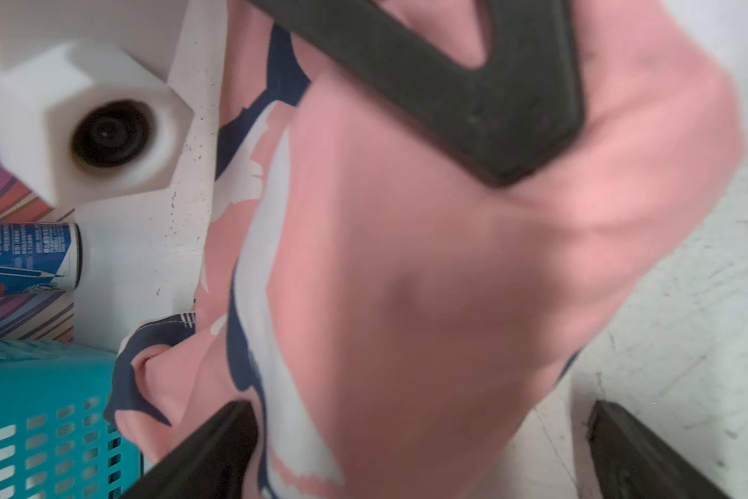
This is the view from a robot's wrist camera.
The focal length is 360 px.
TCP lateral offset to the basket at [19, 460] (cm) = left: 23.6
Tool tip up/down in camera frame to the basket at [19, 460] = down
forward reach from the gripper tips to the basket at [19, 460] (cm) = 6.6
